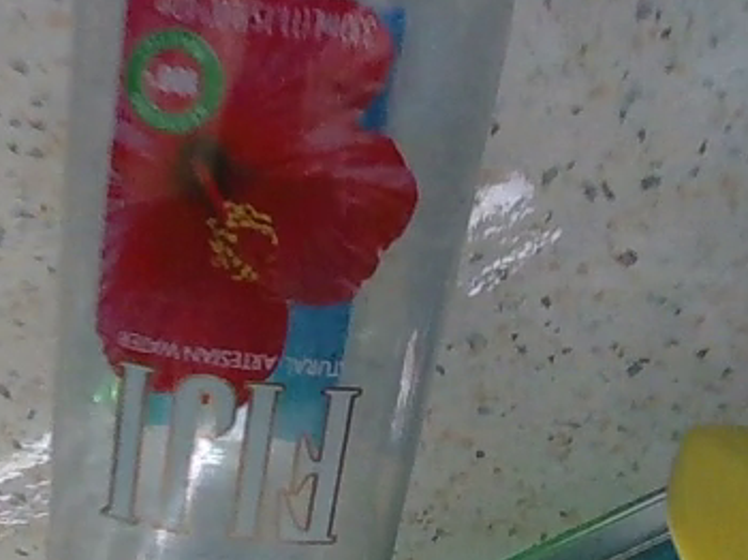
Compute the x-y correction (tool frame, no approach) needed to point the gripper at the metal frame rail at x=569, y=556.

right by 68 millimetres, then down by 87 millimetres

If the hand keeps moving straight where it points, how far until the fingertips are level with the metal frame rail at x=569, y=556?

~58 millimetres

